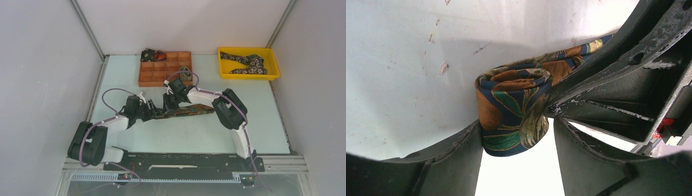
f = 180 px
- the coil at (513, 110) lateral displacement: left: 0.2 cm
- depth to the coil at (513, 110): 11.5 cm
